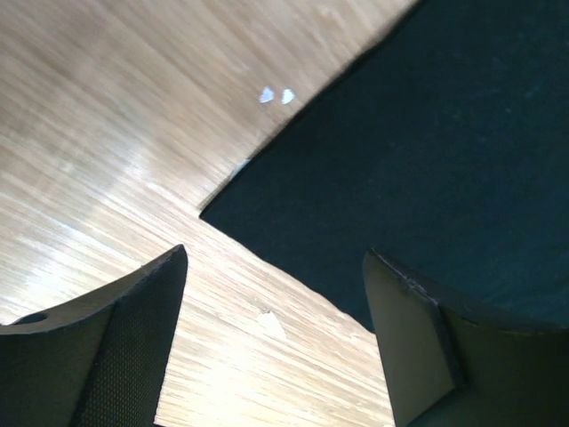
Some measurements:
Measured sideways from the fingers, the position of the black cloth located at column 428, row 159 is 8.9 cm to the right.
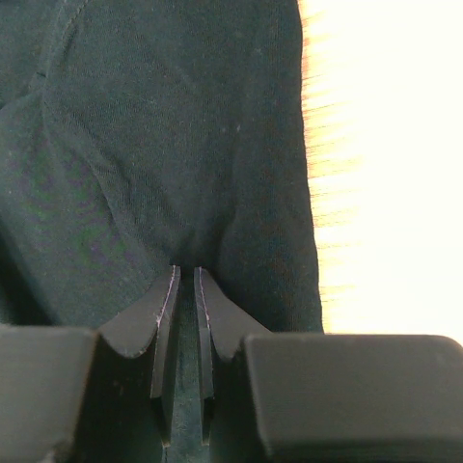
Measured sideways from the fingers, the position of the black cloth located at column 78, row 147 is 4.0 cm to the left.
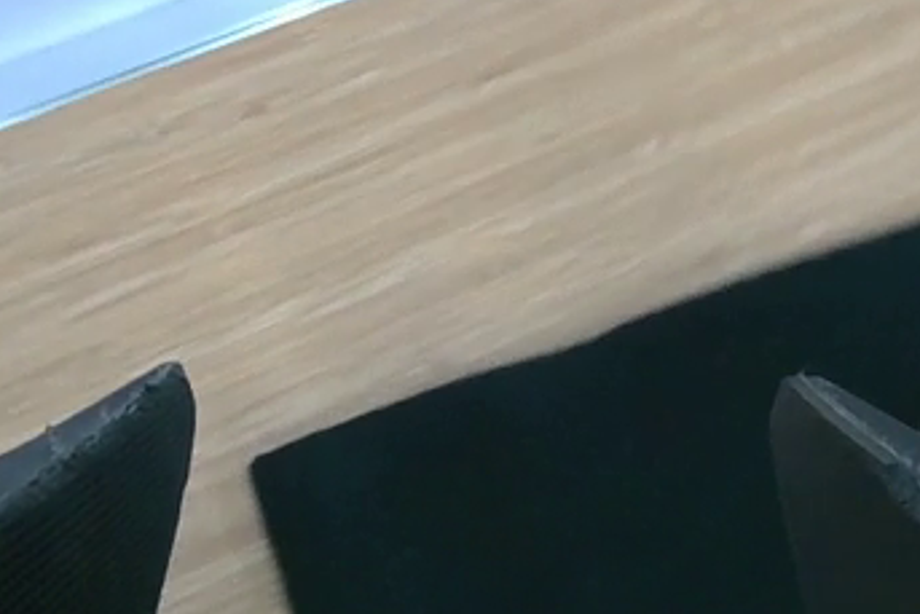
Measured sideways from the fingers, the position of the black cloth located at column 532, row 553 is 0.9 cm to the right.
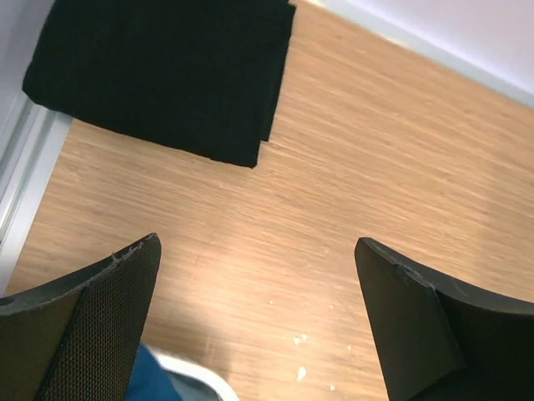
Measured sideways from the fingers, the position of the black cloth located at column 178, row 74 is 9.8 cm to the left.
